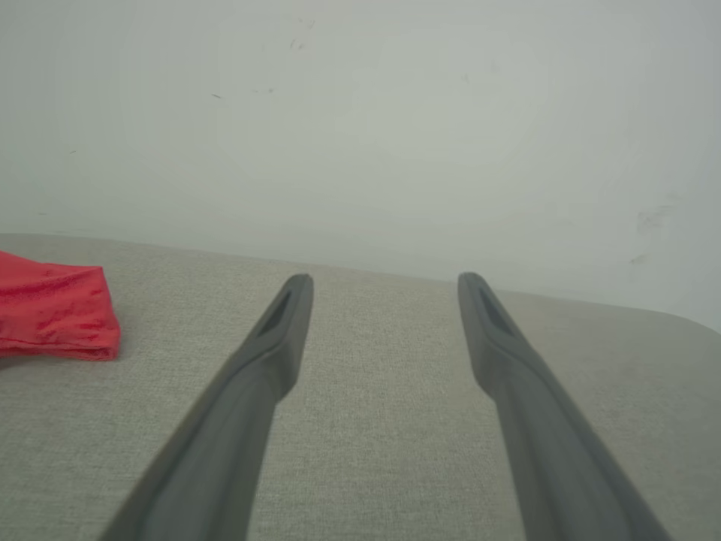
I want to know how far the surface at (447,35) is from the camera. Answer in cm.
Maybe 52.2cm.
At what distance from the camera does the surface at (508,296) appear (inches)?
The camera is 19.8in from the surface at (508,296).
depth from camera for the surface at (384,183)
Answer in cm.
Estimated at 62.3cm.
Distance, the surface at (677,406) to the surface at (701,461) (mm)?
My estimate is 68mm.
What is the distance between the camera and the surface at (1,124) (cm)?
55.1cm or so.
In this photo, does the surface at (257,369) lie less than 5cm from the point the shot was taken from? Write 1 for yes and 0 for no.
0
